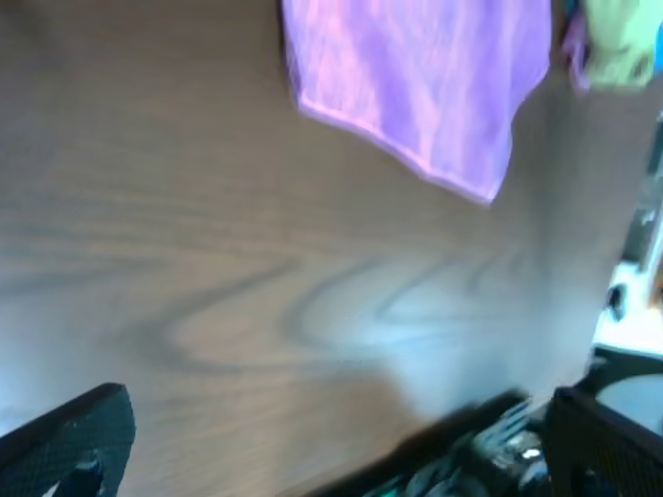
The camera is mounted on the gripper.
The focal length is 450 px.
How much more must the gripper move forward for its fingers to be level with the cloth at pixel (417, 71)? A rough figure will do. 27 centimetres
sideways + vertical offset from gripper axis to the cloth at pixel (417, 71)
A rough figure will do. right: 6 centimetres and up: 5 centimetres
